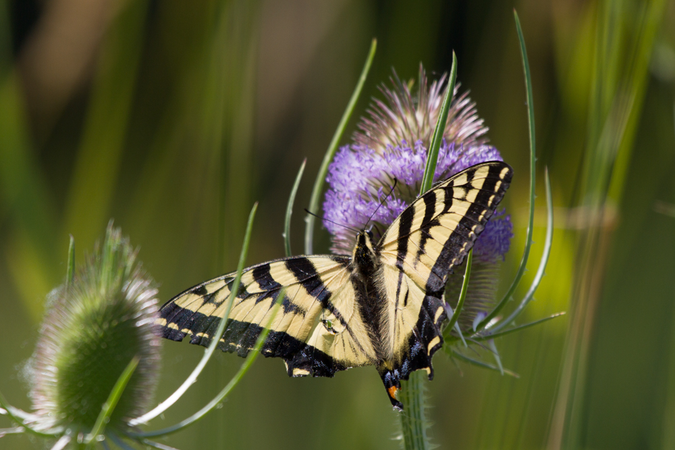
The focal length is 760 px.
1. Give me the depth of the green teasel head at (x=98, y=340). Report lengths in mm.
The distance between the lens and the green teasel head at (x=98, y=340) is 173 mm.
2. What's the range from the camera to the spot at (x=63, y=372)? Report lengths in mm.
The distance between the lens and the spot at (x=63, y=372) is 172 mm.
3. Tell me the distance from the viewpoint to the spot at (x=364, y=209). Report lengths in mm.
The spot at (x=364, y=209) appears at a camera distance of 191 mm.
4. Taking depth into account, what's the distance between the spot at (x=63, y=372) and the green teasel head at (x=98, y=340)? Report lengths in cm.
As the crow flies, the spot at (x=63, y=372) to the green teasel head at (x=98, y=340) is 1.0 cm.
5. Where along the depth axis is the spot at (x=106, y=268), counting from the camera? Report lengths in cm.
The estimated depth of the spot at (x=106, y=268) from the camera is 17.3 cm.
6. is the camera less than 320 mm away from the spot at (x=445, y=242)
yep
